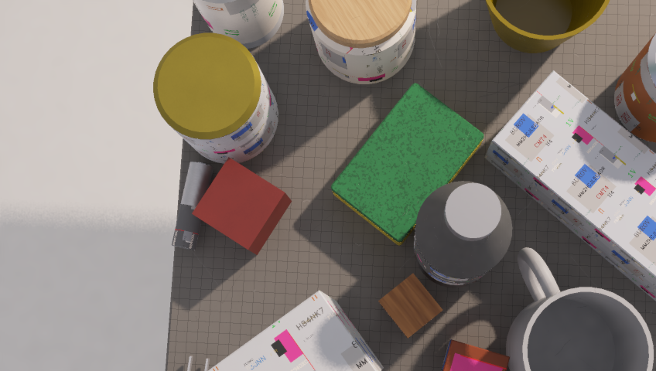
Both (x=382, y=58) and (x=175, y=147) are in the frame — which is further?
(x=175, y=147)

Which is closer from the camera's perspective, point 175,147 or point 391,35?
point 391,35

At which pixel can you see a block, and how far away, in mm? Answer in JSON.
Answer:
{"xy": [410, 305], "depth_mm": 762}

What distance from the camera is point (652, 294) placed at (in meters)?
0.785

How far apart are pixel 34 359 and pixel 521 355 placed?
3.862 feet

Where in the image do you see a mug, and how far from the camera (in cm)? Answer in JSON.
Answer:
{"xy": [575, 327], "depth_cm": 79.4}

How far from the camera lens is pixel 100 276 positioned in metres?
1.716

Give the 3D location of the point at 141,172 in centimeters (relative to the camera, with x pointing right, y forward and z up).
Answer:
(-29.9, 173.6, 2.0)

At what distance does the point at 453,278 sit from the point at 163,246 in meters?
1.073

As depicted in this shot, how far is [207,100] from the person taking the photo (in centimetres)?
72.8

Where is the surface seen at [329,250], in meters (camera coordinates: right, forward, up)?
(0.001, 0.818, -0.049)

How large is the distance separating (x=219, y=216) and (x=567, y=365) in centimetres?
27.5

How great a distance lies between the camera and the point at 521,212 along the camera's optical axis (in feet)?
2.665

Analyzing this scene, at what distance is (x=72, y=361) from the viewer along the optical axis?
66.91 inches

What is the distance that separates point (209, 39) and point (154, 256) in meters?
1.022

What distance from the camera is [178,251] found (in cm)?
82.6

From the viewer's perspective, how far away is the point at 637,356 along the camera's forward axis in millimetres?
714

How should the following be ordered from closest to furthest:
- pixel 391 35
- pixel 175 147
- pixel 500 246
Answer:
pixel 500 246, pixel 391 35, pixel 175 147

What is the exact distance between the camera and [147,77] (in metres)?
1.758
